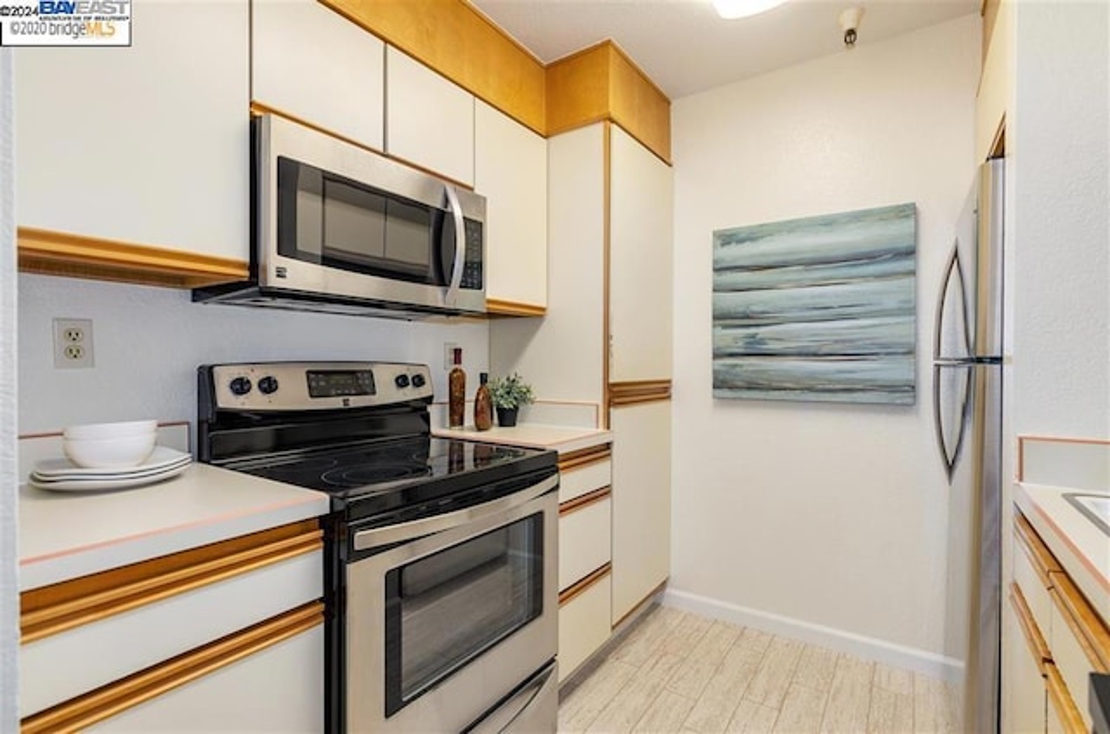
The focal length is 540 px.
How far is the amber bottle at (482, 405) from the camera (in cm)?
215.8
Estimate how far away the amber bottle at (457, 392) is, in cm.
218.8
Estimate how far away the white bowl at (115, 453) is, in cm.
112.3
